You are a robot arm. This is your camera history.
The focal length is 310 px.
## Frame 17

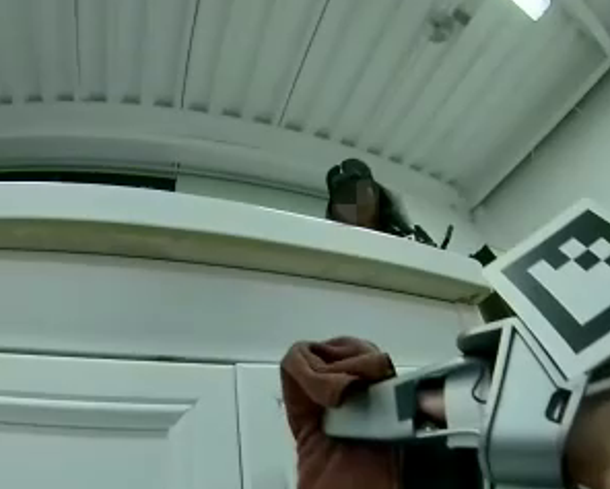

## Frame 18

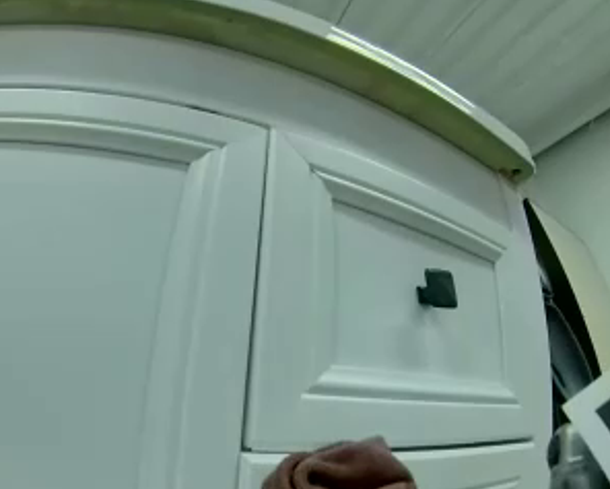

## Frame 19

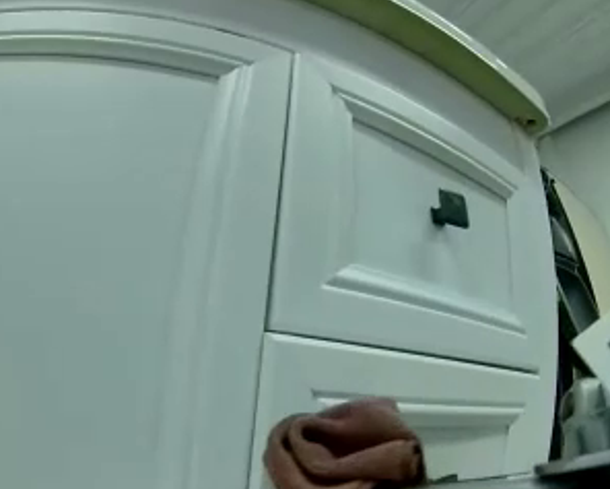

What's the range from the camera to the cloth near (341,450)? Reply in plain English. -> Looking through the camera, the cloth near (341,450) is about 0.111 m away.
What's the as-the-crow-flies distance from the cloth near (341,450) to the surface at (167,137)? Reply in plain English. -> distance from the cloth near (341,450) to the surface at (167,137) is roughly 0.203 m
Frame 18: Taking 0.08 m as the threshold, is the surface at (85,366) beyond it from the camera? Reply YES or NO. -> YES
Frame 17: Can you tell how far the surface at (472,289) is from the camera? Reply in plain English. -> The distance from the camera to the surface at (472,289) comes out to 0.391 m.
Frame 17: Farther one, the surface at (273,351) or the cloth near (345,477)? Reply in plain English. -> When the surface at (273,351) and the cloth near (345,477) are compared by camera distance, the farther is the surface at (273,351).
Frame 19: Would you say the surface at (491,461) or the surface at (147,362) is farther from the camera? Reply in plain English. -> Checking the surface at (491,461) against the surface at (147,362), the farther from the camera turns out to be the surface at (491,461).
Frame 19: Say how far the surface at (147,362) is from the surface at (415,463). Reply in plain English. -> Taking depth into account, the surface at (147,362) and the surface at (415,463) are 0.136 m apart.
